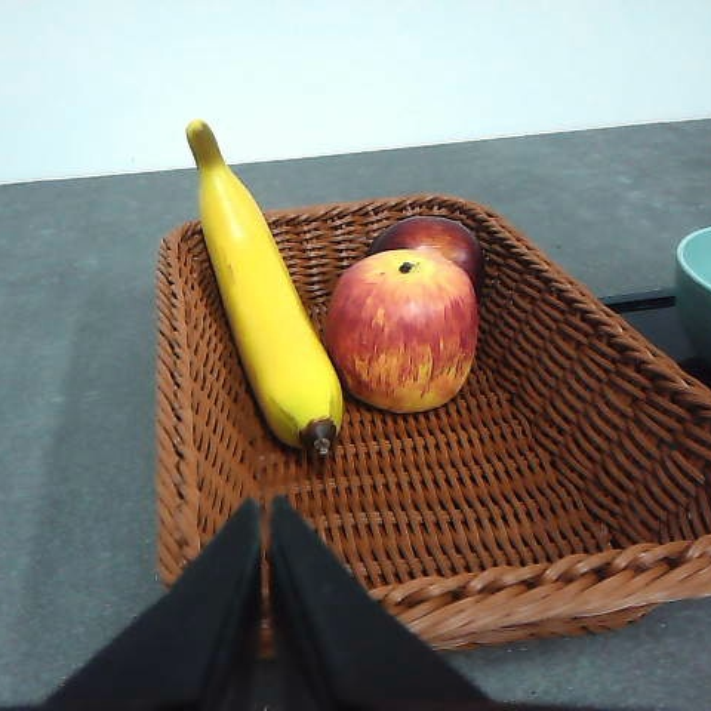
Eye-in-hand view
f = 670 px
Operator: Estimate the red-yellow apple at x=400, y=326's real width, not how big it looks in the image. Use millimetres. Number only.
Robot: 68
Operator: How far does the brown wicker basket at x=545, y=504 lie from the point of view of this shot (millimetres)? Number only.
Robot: 271
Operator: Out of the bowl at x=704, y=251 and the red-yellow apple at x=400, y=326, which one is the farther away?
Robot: bowl
